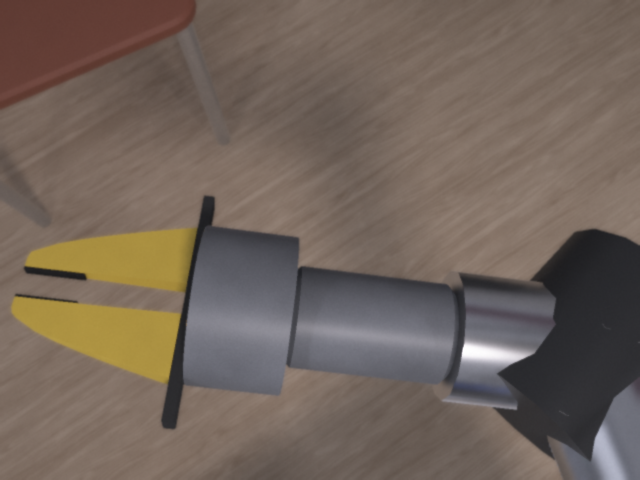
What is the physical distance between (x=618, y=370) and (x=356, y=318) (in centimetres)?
11.7

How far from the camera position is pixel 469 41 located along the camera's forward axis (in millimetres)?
1427

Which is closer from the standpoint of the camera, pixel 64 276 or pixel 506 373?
pixel 506 373

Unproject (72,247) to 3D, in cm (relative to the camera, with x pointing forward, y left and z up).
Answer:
(33.6, 12.0, -0.4)

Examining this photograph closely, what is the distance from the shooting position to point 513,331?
0.31m

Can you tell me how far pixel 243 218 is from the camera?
133.6cm

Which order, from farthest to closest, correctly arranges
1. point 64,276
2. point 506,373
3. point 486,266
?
point 486,266 → point 64,276 → point 506,373

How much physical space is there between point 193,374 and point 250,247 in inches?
2.43

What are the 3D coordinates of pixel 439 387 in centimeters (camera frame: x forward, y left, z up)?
(34.1, -5.9, -7.3)

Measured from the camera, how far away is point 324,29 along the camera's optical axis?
1434 millimetres

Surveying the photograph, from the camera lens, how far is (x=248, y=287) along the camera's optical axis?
11.76 inches

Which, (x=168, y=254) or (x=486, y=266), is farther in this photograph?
(x=486, y=266)

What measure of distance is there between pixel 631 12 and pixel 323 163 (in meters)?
0.72

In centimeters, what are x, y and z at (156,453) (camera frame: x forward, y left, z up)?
(123.1, 29.1, -38.0)

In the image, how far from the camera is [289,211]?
1.34m

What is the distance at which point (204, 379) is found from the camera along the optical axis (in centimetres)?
31.0

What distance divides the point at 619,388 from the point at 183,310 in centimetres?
20.0

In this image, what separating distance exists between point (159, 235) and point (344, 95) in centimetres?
110.2

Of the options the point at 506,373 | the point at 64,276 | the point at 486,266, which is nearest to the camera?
the point at 506,373

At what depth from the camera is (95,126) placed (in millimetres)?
1382

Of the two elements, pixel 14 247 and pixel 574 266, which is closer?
pixel 574 266

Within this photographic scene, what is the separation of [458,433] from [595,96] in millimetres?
726

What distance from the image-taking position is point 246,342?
11.72 inches
